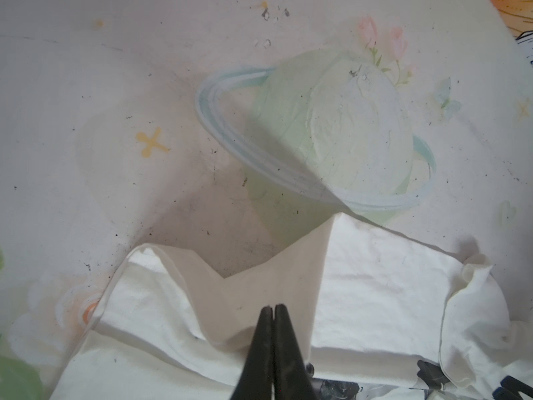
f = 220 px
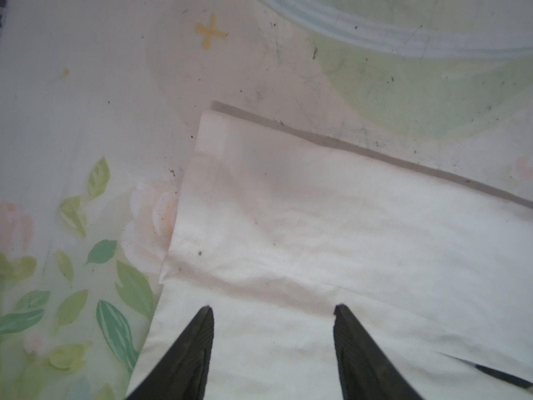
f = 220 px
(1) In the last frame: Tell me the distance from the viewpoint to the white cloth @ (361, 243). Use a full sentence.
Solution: Relative to the camera, the white cloth @ (361, 243) sits at a depth of 0.165 meters.
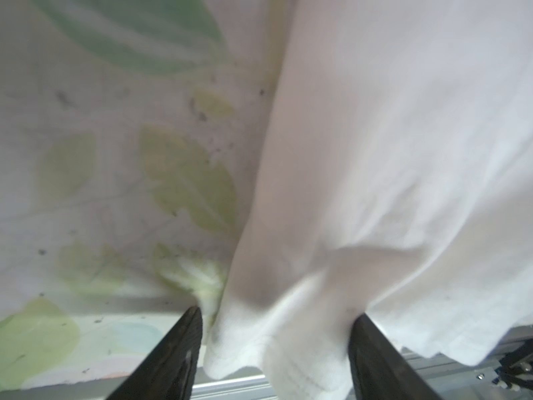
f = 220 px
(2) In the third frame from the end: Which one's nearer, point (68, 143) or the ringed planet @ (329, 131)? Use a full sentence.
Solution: Of the two, point (68, 143) and the ringed planet @ (329, 131), the one nearest the camera is point (68, 143).
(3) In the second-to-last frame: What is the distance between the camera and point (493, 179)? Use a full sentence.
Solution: The z-distance from the camera to point (493, 179) is 0.157 meters.
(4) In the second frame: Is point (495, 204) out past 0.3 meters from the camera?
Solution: nope
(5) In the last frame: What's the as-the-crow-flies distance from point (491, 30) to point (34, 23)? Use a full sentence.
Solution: The straight-line distance between point (491, 30) and point (34, 23) is 0.096 meters.
